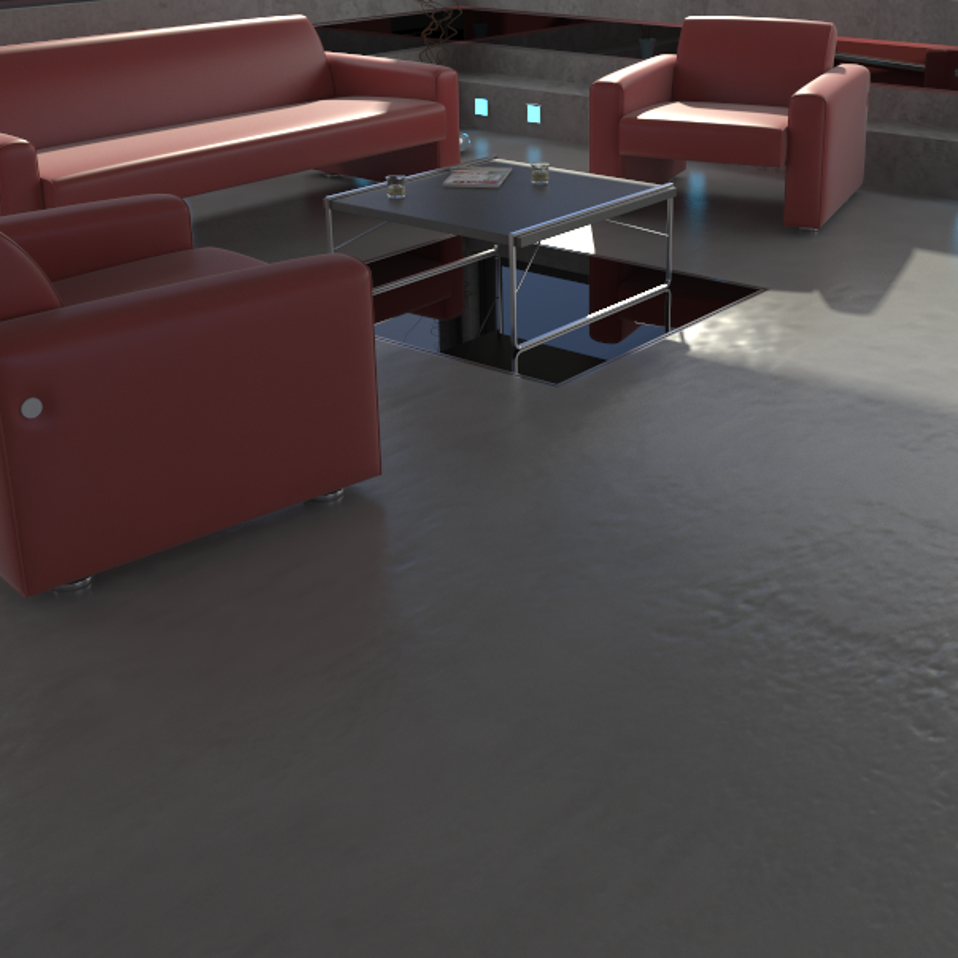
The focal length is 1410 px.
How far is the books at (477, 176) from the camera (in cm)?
581.9
